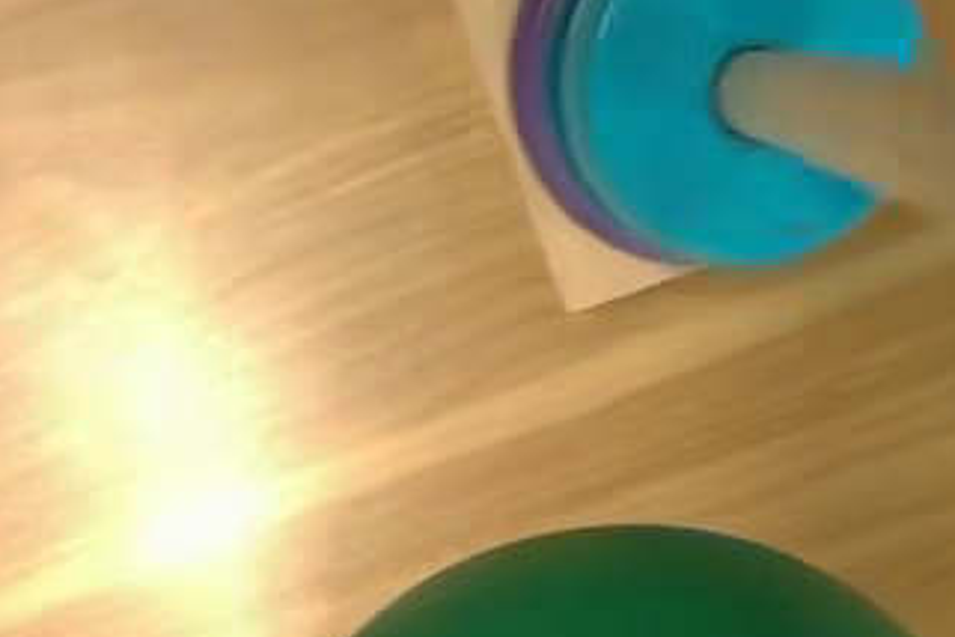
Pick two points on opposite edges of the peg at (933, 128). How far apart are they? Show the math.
Actual size ≈ 1.5 cm
Opposite edges: (910, 206), (951, 70)
Apparent size = sqrt((951 - 910)^2 + (206 - 70)^2) = 142 px
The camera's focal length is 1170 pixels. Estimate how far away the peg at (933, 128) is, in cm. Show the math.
Distance = focal length * actual size / apparent size = 1170 * 1.5 / 142 = 12.4 cm
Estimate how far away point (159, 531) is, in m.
0.292
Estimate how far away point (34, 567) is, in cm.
29.0
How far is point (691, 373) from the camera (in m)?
0.299
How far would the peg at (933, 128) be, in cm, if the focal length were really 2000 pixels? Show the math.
Distance = focal length * actual size / apparent size = 2000 * 1.5 / 142 = 21.1 cm
